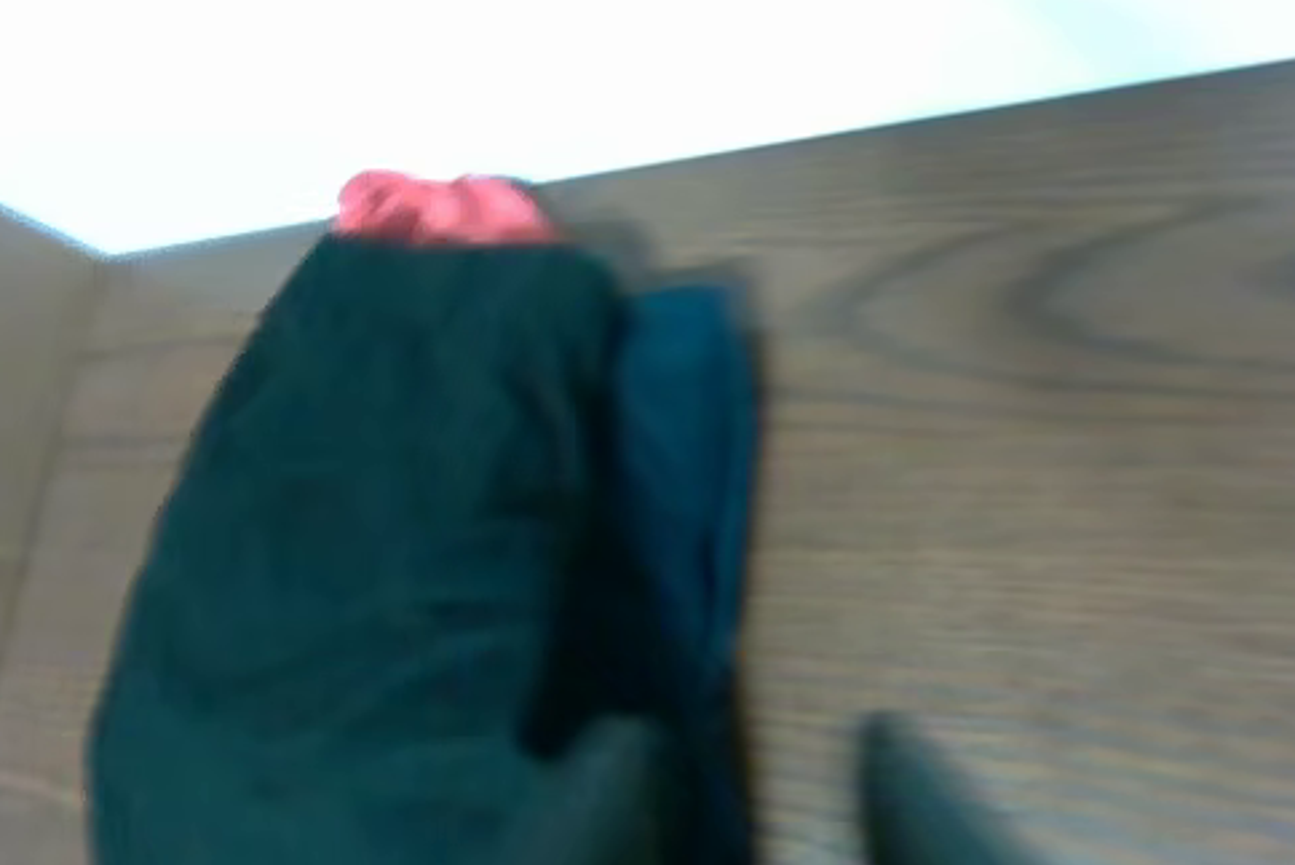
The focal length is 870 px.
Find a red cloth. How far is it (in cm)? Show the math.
Pixel: (400, 207)
Edge pixels: (342, 204), (545, 215)
Apparent span = sqrt((545 - 342)**2 + (215 - 204)**2) = 203 px
True span ~ 11.7 cm
Depth = focal length * true span / apparent span = 870 * 11.7 / 203 = 50.1 cm
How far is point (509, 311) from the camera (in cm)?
37.3
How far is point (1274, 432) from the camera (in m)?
0.338
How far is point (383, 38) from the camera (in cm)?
38.2
